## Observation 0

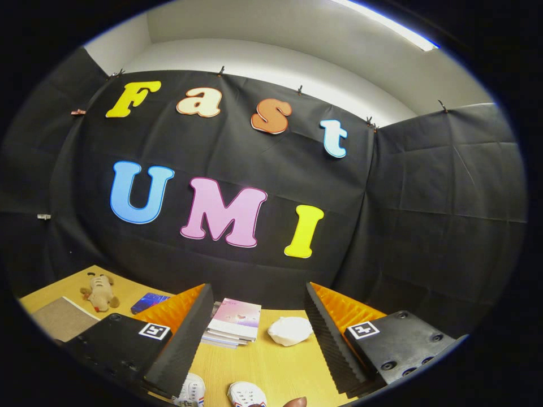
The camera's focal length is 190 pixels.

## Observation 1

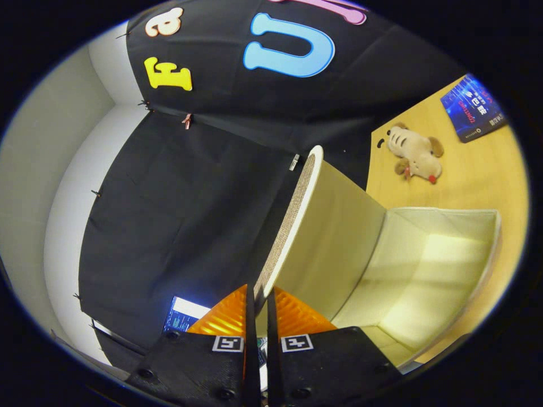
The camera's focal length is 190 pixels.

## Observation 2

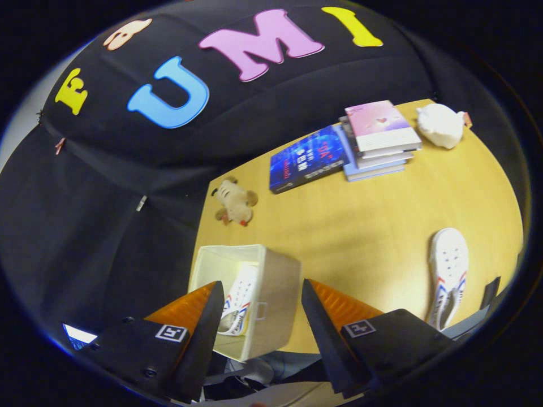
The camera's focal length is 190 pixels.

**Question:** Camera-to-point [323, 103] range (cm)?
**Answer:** 61.0

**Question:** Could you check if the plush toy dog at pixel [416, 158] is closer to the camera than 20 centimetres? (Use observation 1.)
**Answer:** Nope

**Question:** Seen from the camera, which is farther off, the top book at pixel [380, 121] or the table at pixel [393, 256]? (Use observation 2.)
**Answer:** top book

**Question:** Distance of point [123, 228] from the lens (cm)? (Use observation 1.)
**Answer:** 82.8

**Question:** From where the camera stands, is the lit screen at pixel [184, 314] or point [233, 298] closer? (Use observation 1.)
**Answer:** point [233, 298]

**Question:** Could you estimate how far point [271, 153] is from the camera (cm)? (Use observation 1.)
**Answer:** 102.7

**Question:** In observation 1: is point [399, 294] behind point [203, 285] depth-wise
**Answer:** Nope

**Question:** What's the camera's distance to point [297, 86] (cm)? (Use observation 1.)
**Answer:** 62.8

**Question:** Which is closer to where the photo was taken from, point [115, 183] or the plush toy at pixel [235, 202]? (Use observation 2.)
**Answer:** plush toy at pixel [235, 202]

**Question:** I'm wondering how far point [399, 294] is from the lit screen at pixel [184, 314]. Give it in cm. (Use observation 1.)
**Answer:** 88.9

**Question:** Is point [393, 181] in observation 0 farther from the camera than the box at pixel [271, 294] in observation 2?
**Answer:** Yep

